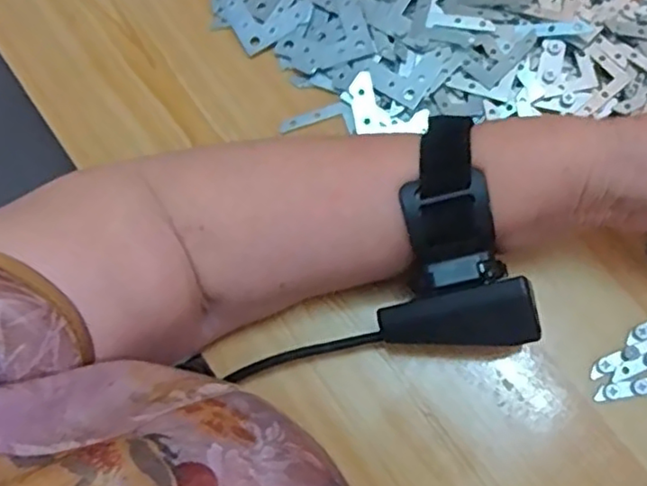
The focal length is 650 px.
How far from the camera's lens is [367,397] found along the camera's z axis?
32.0 cm

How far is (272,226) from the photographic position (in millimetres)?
272

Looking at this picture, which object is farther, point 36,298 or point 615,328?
point 615,328

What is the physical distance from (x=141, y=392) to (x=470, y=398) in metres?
0.159

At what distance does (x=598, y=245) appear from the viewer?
320mm

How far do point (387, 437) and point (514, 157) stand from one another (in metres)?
0.149

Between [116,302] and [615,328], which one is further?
[615,328]

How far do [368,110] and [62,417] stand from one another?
0.225m

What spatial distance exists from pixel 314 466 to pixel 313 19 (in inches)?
10.29

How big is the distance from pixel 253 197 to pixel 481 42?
172 millimetres

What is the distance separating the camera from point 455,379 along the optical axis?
31.5 cm

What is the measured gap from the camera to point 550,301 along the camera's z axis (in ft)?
1.044

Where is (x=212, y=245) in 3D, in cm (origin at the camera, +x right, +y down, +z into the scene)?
(-4.5, 0.1, 27.6)

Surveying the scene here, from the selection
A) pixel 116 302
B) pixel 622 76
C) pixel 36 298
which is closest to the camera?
pixel 36 298

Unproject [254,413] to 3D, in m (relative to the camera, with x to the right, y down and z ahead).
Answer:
(-0.022, 0.056, 0.217)

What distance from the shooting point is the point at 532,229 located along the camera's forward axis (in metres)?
0.271

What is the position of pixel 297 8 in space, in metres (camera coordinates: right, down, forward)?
(-0.014, -0.138, 0.380)

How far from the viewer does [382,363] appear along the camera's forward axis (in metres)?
0.322

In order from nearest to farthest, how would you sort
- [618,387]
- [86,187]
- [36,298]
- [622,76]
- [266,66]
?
[36,298]
[86,187]
[618,387]
[622,76]
[266,66]

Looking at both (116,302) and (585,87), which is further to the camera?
(585,87)

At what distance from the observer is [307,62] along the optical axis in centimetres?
36.9

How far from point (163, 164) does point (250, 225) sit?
1.93 inches

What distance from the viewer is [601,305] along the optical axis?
12.36 inches
